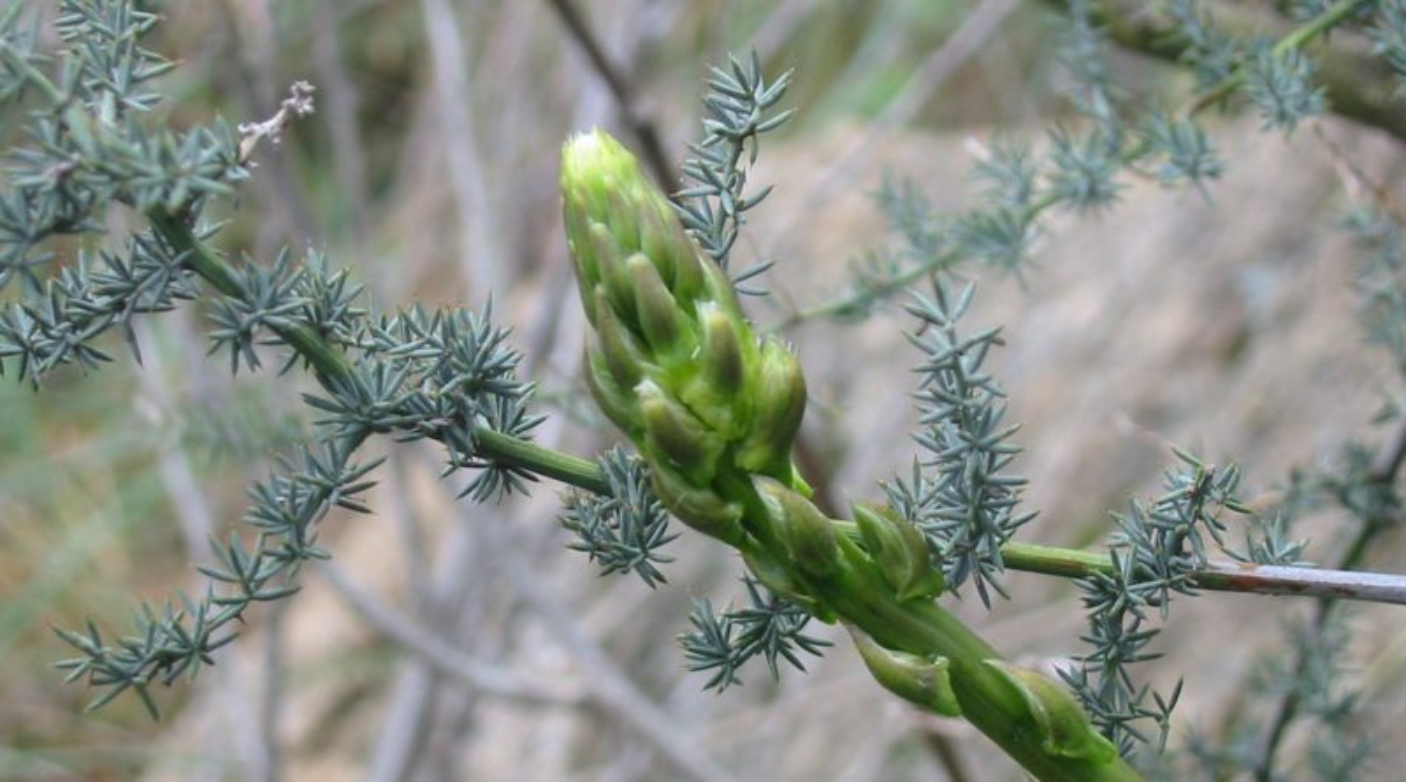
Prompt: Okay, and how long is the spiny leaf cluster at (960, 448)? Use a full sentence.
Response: Taking its longest dimension, the spiny leaf cluster at (960, 448) measures about 3.4 cm.

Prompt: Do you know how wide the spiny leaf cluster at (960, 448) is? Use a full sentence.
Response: From the image, the width of the spiny leaf cluster at (960, 448) is estimated at 1.4 cm.

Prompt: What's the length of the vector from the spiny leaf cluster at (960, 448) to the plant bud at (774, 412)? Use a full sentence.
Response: distance from the spiny leaf cluster at (960, 448) to the plant bud at (774, 412) is roughly 2.3 cm

